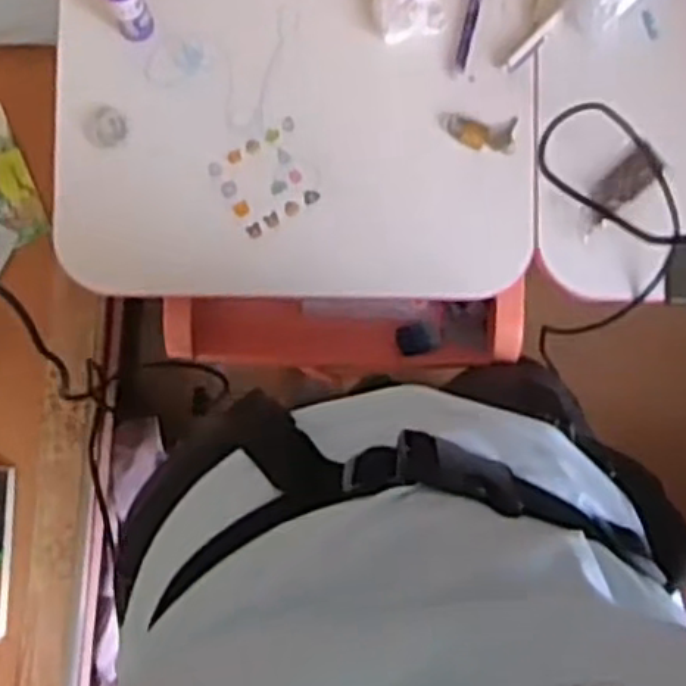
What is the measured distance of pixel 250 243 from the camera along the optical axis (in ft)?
2.61

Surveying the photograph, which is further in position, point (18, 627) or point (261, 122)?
point (18, 627)

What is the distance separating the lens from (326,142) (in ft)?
2.62

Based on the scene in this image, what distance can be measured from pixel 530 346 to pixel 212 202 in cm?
39.2

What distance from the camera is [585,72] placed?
2.648 ft

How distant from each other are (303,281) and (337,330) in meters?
0.12

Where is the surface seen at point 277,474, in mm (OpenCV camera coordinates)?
(-32, 64, 464)

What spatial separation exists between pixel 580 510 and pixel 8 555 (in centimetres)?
66.7

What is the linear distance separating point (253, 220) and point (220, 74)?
12.6cm

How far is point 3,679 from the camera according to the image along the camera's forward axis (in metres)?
0.94

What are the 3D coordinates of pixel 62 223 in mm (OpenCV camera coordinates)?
(-235, -101, 783)

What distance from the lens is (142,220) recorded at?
788mm

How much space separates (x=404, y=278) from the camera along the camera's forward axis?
80.8 cm

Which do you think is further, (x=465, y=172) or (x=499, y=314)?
(x=499, y=314)

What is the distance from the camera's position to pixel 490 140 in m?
0.81

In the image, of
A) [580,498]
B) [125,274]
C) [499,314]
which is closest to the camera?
[580,498]

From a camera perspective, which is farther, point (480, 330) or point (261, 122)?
point (480, 330)

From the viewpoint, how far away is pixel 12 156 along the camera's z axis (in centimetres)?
95.2

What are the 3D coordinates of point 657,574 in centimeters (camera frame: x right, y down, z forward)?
(14.0, 10.4, 43.6)

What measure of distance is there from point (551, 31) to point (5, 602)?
0.74 meters

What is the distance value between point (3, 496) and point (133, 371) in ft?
1.08

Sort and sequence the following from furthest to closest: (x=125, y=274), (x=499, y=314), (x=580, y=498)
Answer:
(x=499, y=314) → (x=125, y=274) → (x=580, y=498)

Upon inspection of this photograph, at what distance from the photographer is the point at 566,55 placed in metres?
0.81
